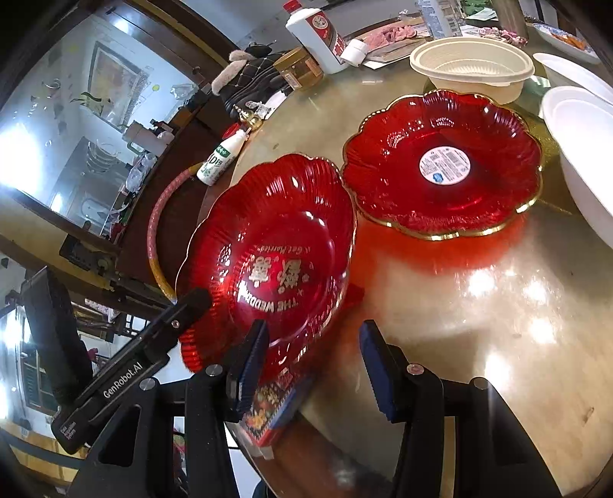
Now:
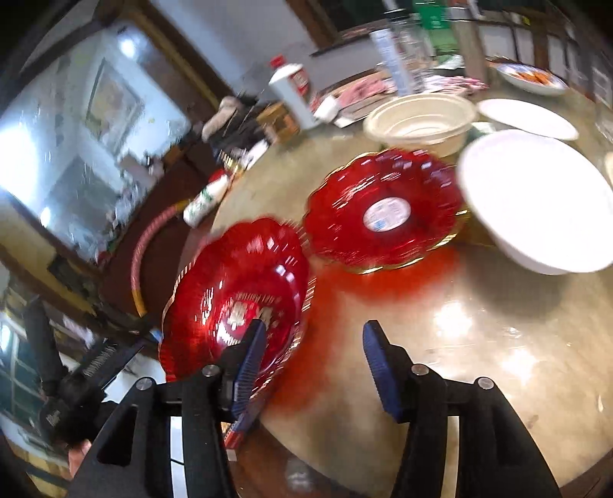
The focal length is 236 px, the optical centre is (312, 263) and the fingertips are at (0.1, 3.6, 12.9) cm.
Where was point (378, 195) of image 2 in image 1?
[431, 142]
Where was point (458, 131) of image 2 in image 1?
[520, 77]
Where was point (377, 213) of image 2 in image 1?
[432, 163]
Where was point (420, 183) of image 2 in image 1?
[482, 131]
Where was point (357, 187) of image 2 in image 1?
[404, 131]
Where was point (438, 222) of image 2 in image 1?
[511, 180]
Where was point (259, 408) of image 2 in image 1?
[303, 389]
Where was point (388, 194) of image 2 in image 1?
[442, 141]
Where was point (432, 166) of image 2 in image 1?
[495, 111]
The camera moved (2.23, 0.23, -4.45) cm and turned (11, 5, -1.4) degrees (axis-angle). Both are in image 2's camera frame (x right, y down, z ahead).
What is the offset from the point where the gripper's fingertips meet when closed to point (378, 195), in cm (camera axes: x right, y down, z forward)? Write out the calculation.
In image 1: (431, 142)
Lens distortion: too large to triangulate
Estimated depth ≈ 24.0 cm
Right of the camera ≈ 7.1 cm
Down from the camera ≈ -7.3 cm
From the fingertips = (right, down, depth) - fingertips = (7.1, -7.3, 24.0) - (0.1, 3.6, 12.9) = (7.0, -10.9, 11.1) cm
Between the fingers? no
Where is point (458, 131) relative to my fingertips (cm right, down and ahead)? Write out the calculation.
In image 1: (520, 77)
Lens distortion: too large to triangulate
Estimated depth ≈ 18.2 cm
Right of the camera ≈ 15.1 cm
Down from the camera ≈ -13.8 cm
From the fingertips = (right, down, depth) - fingertips = (15.1, -13.8, 18.2) - (0.1, 3.6, 12.9) = (15.0, -17.4, 5.3) cm
Between the fingers? no
